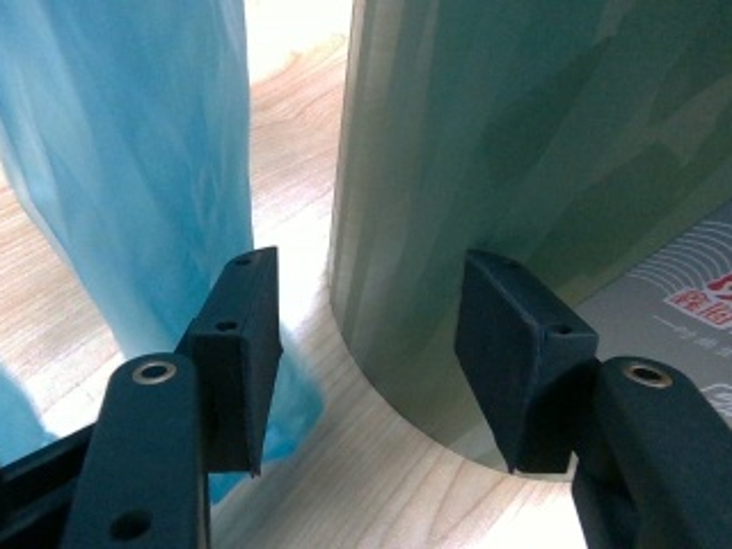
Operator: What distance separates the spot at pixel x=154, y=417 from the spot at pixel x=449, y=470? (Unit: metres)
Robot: 0.135 m
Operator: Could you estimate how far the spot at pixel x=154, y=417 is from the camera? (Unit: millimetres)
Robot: 60 mm
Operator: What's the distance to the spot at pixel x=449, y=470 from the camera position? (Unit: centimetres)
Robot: 17.4 cm
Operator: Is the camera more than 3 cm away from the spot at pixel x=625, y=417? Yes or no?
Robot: Yes
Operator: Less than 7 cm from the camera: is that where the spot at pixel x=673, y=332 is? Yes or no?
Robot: No
